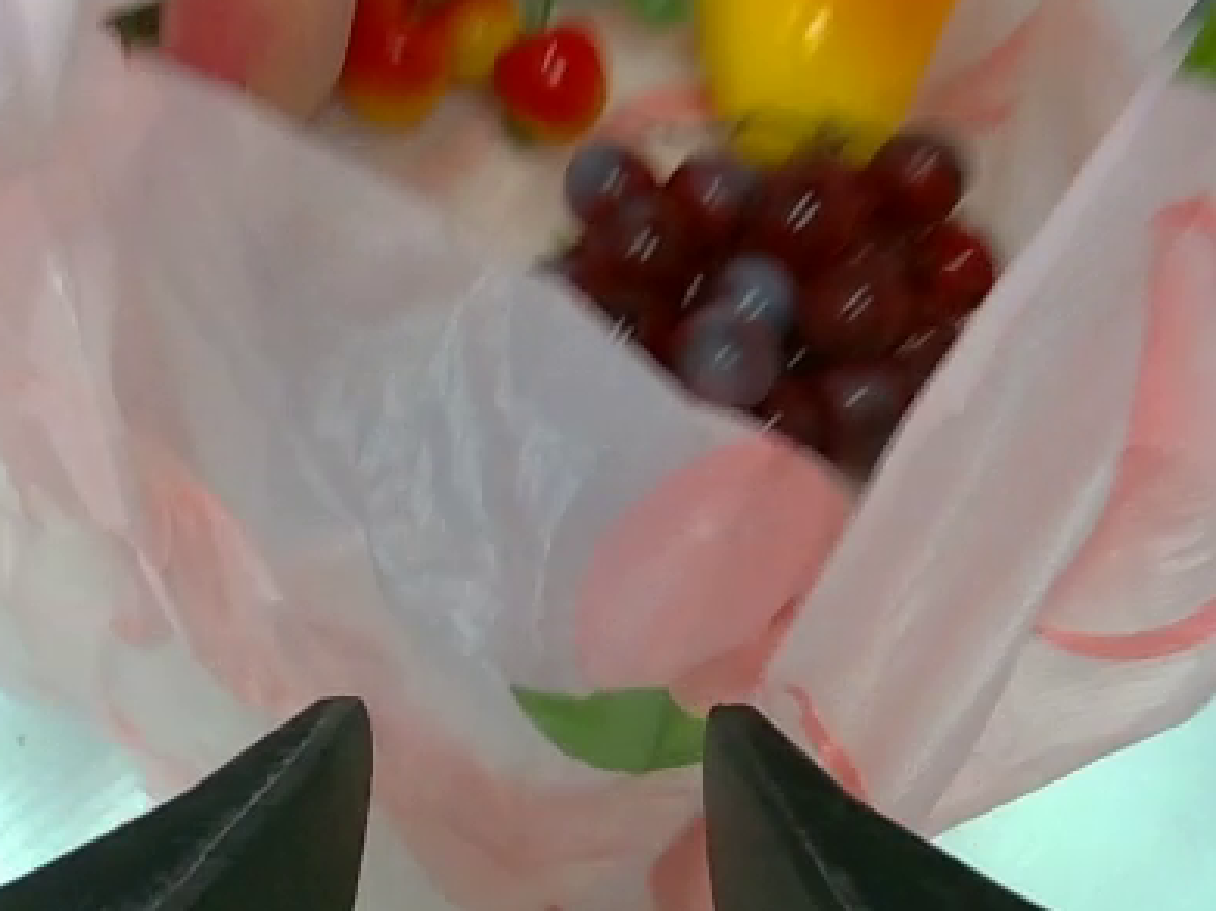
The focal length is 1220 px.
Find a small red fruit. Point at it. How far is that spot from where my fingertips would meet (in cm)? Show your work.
Where the fingertips would meet: pixel (536, 726), depth ~ 14.9 cm
Small red fruit: pixel (548, 79), depth ~ 26.0 cm
Forward = object depth - fingertip depth = 26.0 - 14.9 = 11.1 cm
Right of the fingertips ~ -0.1 cm
Down from the fingertips ~ -12.6 cm
Straight-line distance = sqrt(forward**2 + right**2 + down**2) = sqrt(11.1**2 + (-0.1)**2 + (-12.6)**2) = 16.8 cm
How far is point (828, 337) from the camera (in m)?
0.23
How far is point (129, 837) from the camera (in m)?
0.10
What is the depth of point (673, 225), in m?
0.23
